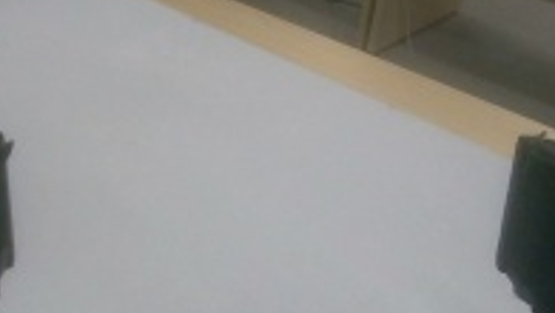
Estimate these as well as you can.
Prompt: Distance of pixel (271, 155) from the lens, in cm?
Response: 40.5 centimeters

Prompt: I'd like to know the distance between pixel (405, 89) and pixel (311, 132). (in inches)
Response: 5.2 inches

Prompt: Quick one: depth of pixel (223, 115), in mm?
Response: 436 millimeters

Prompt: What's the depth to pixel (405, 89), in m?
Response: 0.527 meters

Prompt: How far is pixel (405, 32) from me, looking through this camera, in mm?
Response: 1987 millimeters

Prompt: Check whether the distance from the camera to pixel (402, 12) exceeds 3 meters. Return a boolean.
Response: false

